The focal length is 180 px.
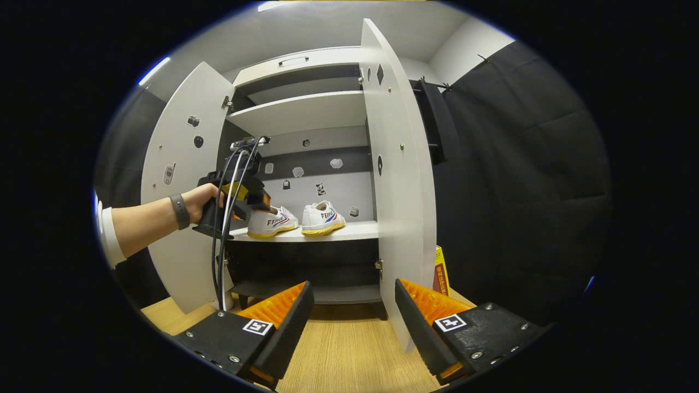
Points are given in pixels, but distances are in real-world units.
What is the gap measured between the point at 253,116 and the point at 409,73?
5.294 feet

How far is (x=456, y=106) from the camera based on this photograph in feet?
2.73

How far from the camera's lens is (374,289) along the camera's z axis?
0.44m

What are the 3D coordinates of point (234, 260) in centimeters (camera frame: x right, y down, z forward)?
(-39.6, 23.0, 47.0)

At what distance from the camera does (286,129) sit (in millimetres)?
661

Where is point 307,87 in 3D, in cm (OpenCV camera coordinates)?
(-18.2, -54.7, 57.7)

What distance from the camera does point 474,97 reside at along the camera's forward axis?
686 mm

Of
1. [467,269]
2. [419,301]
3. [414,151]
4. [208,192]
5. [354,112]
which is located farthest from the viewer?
[467,269]

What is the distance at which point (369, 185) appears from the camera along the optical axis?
2.323ft

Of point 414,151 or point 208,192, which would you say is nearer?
point 414,151

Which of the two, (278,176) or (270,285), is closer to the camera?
(270,285)

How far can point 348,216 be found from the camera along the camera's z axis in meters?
0.71

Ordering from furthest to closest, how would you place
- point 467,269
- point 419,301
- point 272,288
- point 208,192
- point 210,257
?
point 467,269
point 272,288
point 210,257
point 208,192
point 419,301

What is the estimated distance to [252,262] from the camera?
1.914 ft

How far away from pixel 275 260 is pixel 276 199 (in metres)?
0.30

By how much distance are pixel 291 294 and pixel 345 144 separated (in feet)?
2.27

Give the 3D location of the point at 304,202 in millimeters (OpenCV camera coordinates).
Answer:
(-189, 6, 707)

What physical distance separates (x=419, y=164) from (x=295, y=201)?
0.63m

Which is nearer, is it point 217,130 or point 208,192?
point 208,192

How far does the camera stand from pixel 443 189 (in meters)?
0.84

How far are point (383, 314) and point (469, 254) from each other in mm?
723

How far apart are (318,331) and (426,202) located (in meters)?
0.52

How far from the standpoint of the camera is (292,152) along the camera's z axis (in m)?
0.71
